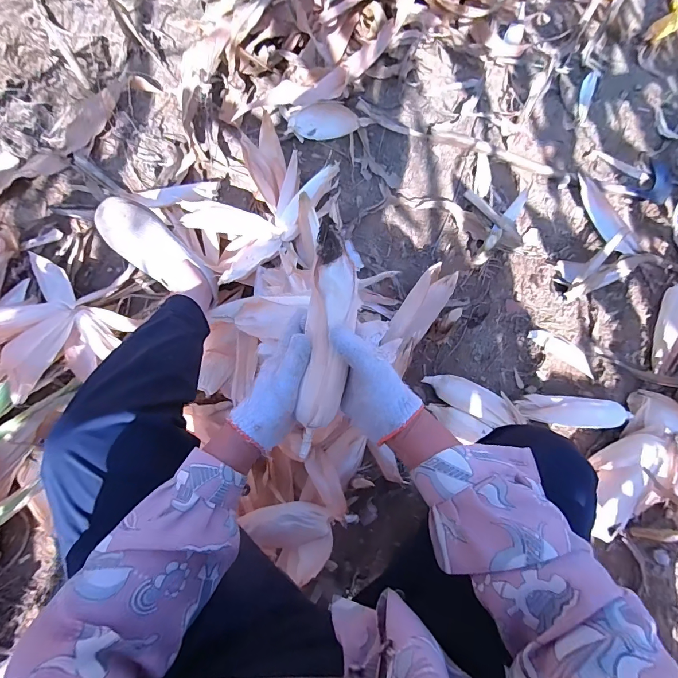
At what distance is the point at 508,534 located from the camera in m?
0.31

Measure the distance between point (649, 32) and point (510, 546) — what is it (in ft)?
5.13

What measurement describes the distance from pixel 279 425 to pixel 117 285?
61.0cm

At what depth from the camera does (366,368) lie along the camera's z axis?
35.4 cm

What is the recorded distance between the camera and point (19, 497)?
23.24 inches

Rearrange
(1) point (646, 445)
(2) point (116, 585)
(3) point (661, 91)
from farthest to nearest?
(3) point (661, 91) → (1) point (646, 445) → (2) point (116, 585)

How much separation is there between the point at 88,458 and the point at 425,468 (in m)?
0.32

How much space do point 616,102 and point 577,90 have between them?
0.12 m

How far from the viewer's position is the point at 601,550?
73.3 cm

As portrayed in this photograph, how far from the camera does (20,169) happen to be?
822 mm

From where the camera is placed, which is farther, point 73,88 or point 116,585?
point 73,88

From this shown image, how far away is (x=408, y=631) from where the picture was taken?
0.968 ft

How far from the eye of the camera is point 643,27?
114.1cm

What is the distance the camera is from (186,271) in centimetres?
68.0

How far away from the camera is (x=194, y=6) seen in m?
1.00

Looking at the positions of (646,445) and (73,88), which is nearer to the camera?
(646,445)

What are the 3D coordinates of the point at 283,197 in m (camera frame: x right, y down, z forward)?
(-0.120, -0.304, 0.809)

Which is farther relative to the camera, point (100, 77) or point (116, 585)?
point (100, 77)

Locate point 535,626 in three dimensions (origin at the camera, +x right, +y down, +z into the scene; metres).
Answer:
(0.154, 0.226, 0.296)

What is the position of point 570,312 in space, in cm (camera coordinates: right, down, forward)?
(52.2, -5.9, 85.1)

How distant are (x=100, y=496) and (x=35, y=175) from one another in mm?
823

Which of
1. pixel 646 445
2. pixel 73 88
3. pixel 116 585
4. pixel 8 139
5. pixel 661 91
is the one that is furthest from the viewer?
pixel 661 91

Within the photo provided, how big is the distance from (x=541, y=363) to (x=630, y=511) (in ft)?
1.01
